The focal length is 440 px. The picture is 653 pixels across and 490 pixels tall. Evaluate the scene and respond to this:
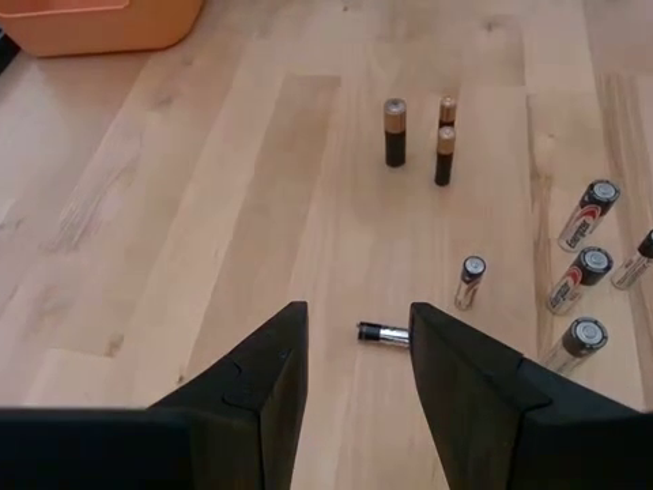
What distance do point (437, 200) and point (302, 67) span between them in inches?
6.95

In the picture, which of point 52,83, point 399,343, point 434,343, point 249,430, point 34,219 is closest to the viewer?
point 249,430

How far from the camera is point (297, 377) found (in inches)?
3.32

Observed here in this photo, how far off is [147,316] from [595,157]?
0.988 ft

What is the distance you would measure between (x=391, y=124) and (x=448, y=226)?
0.07 meters

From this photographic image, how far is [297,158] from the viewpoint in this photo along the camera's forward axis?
32.0cm

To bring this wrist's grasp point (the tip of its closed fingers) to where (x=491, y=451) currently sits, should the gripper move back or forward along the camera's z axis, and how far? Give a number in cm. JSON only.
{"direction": "back", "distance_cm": 4.2}

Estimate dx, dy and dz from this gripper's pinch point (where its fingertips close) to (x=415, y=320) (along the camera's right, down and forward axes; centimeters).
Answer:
(1.2, -0.2, -0.5)

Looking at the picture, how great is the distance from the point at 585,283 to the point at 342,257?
0.13m

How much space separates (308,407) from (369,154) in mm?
175

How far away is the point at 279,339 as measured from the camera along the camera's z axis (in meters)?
0.08

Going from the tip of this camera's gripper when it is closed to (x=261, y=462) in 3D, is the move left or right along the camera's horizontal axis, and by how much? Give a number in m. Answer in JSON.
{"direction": "left", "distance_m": 0.018}

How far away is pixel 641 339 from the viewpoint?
22.3cm

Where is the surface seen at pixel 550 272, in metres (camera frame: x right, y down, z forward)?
(0.126, 0.016, 0.248)

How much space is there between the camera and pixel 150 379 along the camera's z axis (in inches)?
9.77

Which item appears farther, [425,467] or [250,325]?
[250,325]

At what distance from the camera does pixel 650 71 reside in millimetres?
316

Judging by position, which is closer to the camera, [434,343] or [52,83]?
[434,343]

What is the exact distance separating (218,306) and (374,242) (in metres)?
0.10

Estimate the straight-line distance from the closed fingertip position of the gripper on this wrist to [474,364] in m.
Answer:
0.04

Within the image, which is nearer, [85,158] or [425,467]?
[425,467]

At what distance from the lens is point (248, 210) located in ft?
0.99

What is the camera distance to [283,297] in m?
0.26

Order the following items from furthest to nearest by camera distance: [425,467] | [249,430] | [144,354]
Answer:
[144,354] > [425,467] > [249,430]

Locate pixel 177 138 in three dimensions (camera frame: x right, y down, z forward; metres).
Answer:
(-0.118, -0.085, 0.349)

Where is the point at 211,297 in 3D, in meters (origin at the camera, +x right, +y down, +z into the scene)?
(-0.071, 0.032, 0.270)

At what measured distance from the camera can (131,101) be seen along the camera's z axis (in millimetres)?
383
